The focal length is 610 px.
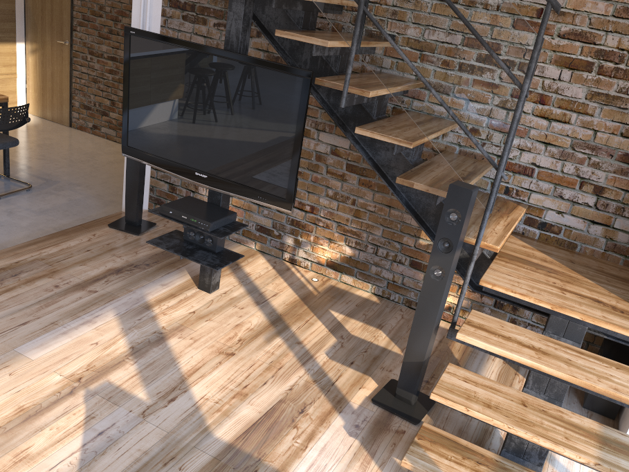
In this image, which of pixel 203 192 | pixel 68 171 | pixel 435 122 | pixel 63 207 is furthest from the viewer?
pixel 68 171

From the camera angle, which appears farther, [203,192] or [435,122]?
[203,192]

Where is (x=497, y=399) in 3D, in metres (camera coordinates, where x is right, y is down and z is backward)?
(0.81, 0.73, -2.71)

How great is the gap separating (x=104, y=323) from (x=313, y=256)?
160cm

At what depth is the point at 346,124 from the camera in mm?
3557

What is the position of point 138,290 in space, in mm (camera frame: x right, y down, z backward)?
(-1097, 338, -3802)

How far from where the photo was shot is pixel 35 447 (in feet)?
8.14

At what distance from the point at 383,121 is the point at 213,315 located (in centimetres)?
151

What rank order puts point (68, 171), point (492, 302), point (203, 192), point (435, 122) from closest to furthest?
point (435, 122)
point (492, 302)
point (203, 192)
point (68, 171)

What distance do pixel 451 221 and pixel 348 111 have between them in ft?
3.54

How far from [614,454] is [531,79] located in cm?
158

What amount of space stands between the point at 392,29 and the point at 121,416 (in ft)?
6.98

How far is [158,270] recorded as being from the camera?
161 inches

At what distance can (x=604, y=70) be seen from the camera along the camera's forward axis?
3.31 metres

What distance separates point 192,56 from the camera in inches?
131

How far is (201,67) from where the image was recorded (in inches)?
130

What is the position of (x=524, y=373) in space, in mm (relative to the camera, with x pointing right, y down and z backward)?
(1264, 826, -3675)

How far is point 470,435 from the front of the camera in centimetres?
304

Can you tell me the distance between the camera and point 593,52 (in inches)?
130

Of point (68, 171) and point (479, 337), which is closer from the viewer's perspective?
point (479, 337)

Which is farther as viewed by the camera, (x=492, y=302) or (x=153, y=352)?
(x=492, y=302)

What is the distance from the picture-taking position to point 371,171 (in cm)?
407

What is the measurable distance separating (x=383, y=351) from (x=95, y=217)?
2897 millimetres
